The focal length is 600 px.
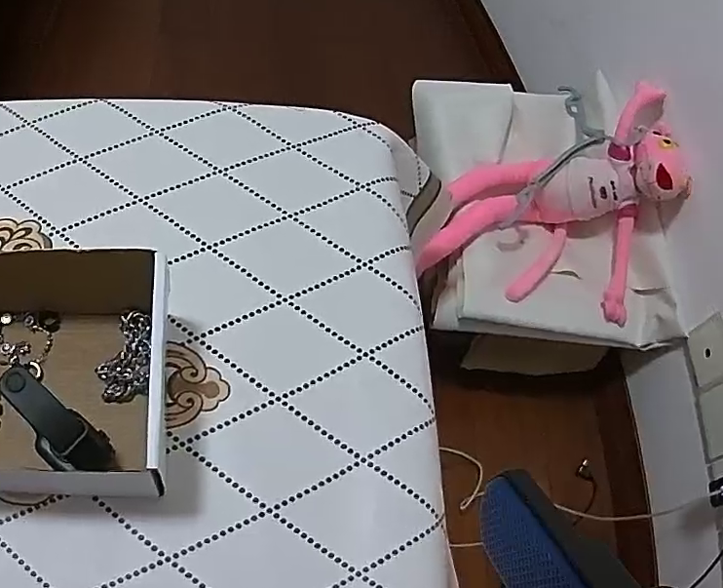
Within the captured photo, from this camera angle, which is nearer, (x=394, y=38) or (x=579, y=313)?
(x=579, y=313)

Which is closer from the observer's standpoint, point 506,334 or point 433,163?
point 506,334

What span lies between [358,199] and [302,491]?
21.8cm

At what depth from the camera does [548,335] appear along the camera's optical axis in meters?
0.752

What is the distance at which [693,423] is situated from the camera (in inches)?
28.57

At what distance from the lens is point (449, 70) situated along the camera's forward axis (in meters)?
1.296

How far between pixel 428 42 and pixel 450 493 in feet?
3.307

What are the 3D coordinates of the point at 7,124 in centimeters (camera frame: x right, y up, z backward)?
(-27.9, 14.1, -41.0)

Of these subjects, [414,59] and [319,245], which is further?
[414,59]

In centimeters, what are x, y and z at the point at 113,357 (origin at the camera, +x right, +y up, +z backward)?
(-14.9, -3.9, -34.2)

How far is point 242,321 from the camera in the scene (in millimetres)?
377

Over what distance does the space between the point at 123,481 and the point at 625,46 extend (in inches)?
36.36

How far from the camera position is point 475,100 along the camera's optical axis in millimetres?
902

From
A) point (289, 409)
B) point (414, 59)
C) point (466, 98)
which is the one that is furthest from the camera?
point (414, 59)

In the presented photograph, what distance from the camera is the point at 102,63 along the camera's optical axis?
3.533ft

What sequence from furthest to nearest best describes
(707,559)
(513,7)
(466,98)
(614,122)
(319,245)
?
1. (513,7)
2. (466,98)
3. (614,122)
4. (707,559)
5. (319,245)

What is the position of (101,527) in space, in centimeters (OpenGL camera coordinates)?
(-14.0, -13.1, -29.4)

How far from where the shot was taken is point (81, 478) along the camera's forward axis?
250 mm

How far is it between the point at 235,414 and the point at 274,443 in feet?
0.094

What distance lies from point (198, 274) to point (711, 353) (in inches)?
26.02

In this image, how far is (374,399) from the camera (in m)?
0.373

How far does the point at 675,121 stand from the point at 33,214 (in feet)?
2.628

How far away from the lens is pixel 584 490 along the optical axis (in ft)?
2.829
